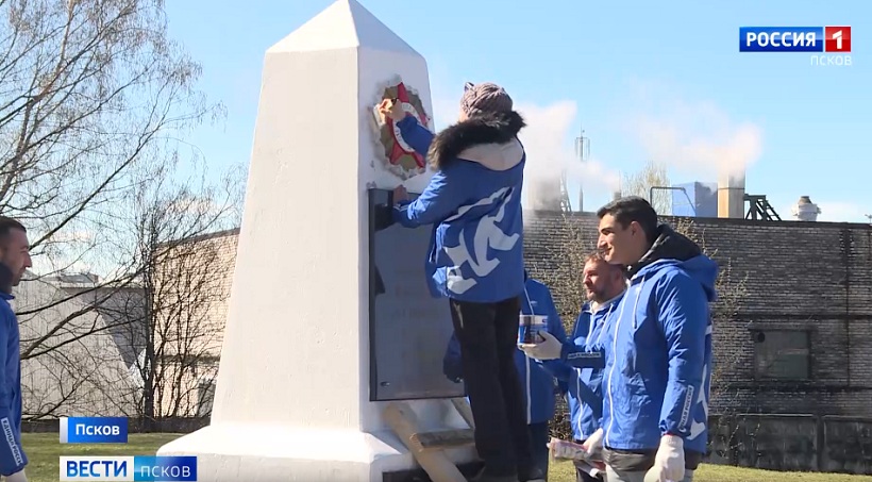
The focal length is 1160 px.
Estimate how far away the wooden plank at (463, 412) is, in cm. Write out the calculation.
Edge pixels: (457, 397), (474, 428)
Physical size ≈ 18.2 cm
Size in the image = √((474 - 457)² + (428 - 397)²) = 35 px
Depth = focal length × physical size / size in the image = 1160 × 18.2 / 35 = 603.2 cm
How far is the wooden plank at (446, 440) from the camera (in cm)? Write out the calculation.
Edge pixels: (410, 439), (474, 432)
Physical size ≈ 30.8 cm
Size in the image = √((474 - 410)² + (439 - 432)²) = 64 px
Depth = focal length × physical size / size in the image = 1160 × 30.8 / 64 = 558.2 cm
